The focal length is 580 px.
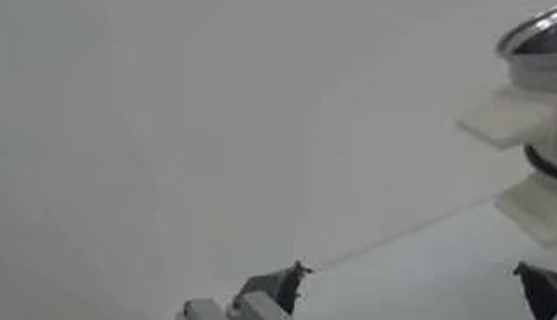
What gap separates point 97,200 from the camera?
2.272 feet

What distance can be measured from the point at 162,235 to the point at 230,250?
8.0 centimetres

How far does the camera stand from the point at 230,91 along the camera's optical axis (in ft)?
2.154

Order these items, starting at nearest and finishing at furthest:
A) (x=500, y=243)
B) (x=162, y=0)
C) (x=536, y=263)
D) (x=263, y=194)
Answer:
1. (x=536, y=263)
2. (x=500, y=243)
3. (x=162, y=0)
4. (x=263, y=194)

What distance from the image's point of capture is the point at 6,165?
0.683 metres

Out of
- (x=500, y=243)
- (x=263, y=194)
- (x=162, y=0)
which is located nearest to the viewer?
(x=500, y=243)

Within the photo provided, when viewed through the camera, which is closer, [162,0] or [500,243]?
[500,243]

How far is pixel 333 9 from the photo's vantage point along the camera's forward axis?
631 millimetres

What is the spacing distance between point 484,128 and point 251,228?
1.408 feet

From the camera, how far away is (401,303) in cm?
55.0

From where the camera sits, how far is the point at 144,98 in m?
0.660

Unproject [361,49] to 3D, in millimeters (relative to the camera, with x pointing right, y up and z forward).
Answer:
(94, 124, 642)

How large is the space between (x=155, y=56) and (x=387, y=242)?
0.339 metres

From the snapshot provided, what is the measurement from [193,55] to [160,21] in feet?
0.156

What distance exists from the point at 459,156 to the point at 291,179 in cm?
20.3

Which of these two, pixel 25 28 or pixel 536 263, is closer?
pixel 536 263

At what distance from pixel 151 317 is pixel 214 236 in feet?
0.419

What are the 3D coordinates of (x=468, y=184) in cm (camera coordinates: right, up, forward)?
(23.2, -3.0, 68.1)

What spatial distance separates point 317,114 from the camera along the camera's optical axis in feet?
2.171

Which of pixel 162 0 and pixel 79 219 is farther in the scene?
pixel 79 219

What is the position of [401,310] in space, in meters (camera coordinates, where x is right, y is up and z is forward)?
(0.117, -0.142, 0.537)

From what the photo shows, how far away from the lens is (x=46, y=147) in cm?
67.6

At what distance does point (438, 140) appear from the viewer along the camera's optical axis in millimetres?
667
